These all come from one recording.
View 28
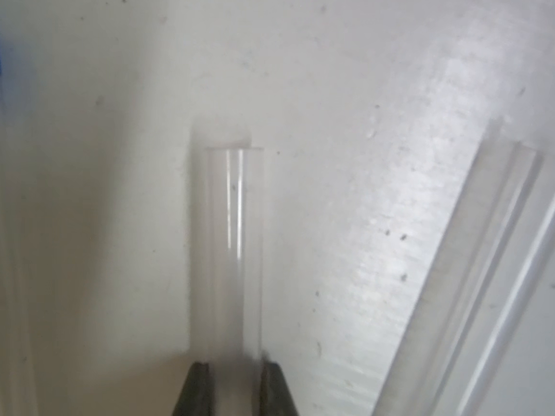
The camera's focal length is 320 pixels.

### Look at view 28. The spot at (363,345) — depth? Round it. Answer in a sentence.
Its depth is about 4 inches.

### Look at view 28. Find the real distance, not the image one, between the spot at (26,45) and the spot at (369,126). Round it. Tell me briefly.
Around 4 inches.

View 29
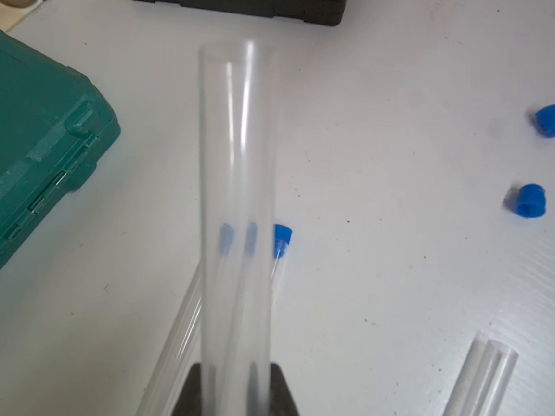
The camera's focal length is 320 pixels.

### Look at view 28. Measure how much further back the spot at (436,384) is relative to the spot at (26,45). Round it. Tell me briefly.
1 inch, approximately.

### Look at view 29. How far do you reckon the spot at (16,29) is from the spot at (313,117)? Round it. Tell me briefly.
About 14 inches apart.

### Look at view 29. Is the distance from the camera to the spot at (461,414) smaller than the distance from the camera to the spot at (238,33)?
yes

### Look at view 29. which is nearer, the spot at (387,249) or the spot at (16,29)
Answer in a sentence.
The spot at (387,249) is nearer.

